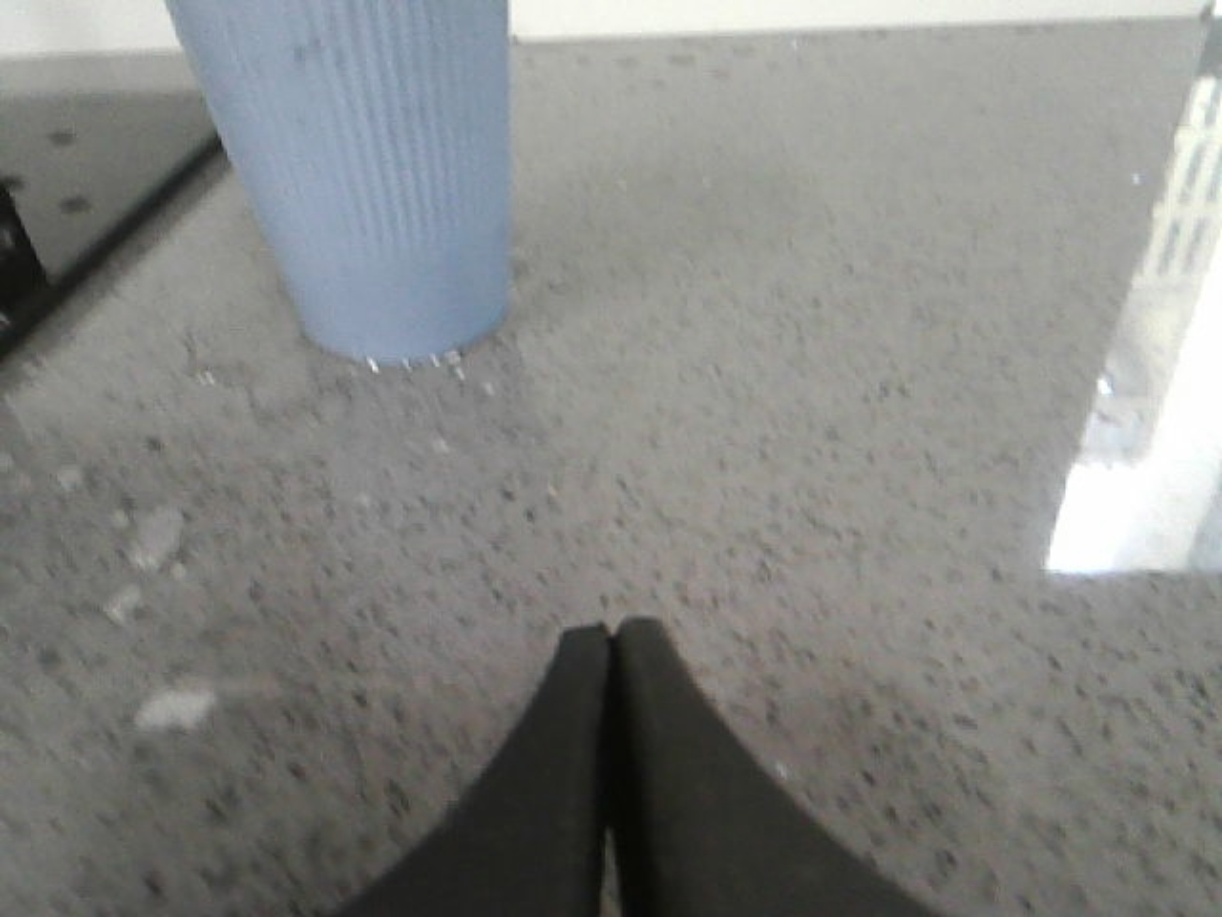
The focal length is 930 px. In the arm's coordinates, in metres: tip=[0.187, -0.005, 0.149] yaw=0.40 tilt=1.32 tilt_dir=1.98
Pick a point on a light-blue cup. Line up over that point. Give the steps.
Light-blue cup: pixel (363, 109)
Spot straight below the gripper: (640, 849)
Error right in the picture ≈ -0.048 m
Error up in the picture ≈ 0.125 m
Picture right, in the arm's axes = (cos(yaw), sin(yaw)) = (cos(0.40), sin(0.40)) = (0.921, 0.389)
Picture up, in the arm's axes = (-sin(yaw), cos(yaw)) = (-0.389, 0.921)
Move = error right · picture right + error up · picture up = -0.048 · (0.921, 0.389) + 0.125 · (-0.389, 0.921) = (-0.093, 0.096) m
New position = tip + move = (0.187, -0.005) + (-0.093, 0.096) = (0.094, 0.091) m
Length of the move = √((-0.093)² + 0.096²) = 0.134 m
Already lined up (within 0.02 m)? 0.134 ≥ 0.02, so no
